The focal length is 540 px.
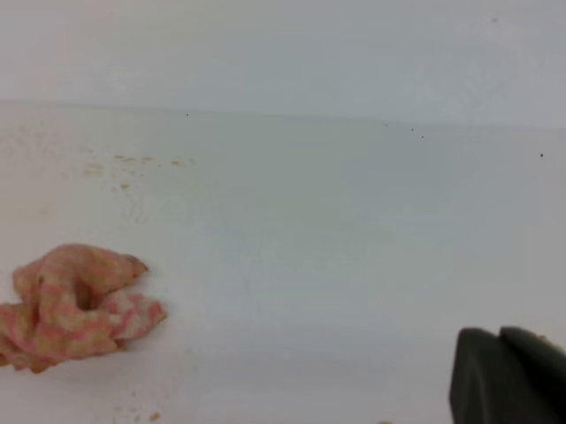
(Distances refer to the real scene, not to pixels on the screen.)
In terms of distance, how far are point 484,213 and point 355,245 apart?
13.2 centimetres

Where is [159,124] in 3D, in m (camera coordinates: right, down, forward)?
(-0.120, -0.109, 0.569)

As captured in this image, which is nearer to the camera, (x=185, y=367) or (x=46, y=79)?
(x=185, y=367)

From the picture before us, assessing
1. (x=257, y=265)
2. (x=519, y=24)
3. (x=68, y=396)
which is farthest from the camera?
(x=519, y=24)

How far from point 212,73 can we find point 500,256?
1.129 feet

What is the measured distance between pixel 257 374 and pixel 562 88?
48.5 cm

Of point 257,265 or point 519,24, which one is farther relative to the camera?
point 519,24

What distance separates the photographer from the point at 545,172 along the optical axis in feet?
1.768

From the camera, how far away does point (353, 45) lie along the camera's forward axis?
56.2cm

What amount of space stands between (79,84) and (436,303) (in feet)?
1.428

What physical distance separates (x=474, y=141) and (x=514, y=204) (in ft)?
0.377

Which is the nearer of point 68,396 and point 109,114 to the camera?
point 68,396

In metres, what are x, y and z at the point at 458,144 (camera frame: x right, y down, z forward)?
(0.195, -0.088, 0.571)

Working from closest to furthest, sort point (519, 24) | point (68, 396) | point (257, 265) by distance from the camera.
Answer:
point (68, 396) → point (257, 265) → point (519, 24)

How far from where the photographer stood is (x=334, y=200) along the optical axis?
1.545ft

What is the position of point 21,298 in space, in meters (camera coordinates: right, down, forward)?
(-0.158, 0.044, 0.341)

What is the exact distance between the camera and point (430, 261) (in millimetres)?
411

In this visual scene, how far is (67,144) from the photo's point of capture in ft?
1.719

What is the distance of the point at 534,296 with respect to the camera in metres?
0.392

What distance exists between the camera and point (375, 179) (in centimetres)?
50.4

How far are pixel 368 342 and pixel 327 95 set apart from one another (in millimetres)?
333

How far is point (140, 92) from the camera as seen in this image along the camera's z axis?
1.933 ft

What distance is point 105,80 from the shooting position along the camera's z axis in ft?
1.907
